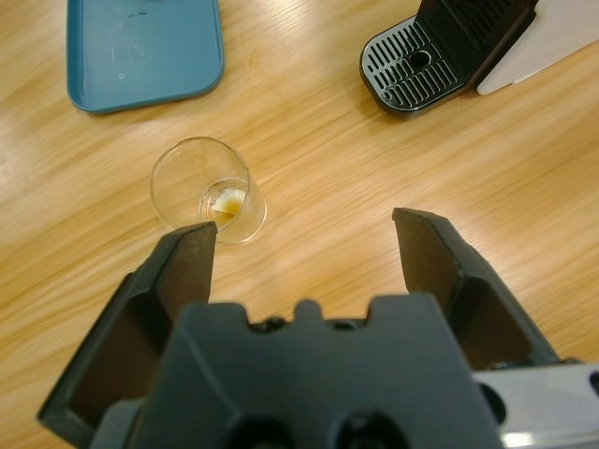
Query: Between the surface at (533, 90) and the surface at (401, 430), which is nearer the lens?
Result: The surface at (401, 430)
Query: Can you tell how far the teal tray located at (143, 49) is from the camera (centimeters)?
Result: Approx. 29.5 cm
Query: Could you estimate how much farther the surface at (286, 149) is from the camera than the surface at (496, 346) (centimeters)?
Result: Approx. 20.9 cm
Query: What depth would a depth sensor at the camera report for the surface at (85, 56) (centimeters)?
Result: Approx. 29.8 cm
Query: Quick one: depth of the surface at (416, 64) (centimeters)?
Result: Approx. 25.9 cm
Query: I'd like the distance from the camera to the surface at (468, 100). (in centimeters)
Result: Approx. 27.6 cm
